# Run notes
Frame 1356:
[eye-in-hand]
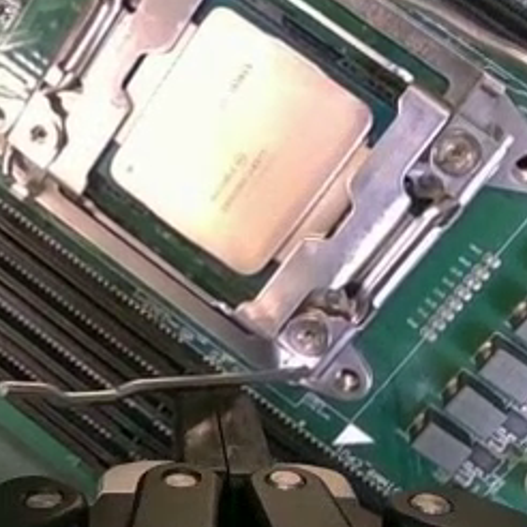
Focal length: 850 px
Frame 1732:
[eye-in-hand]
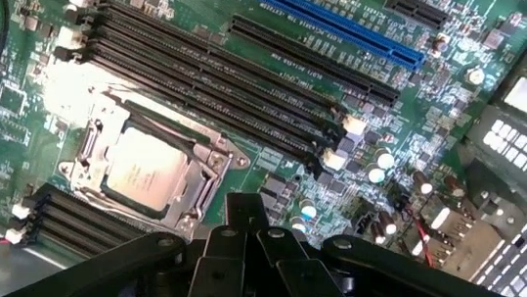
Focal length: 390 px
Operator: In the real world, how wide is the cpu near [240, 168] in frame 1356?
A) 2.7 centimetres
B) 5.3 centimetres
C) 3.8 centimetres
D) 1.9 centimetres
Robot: C)
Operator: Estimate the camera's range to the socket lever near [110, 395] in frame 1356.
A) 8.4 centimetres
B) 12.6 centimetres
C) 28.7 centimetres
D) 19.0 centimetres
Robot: D)
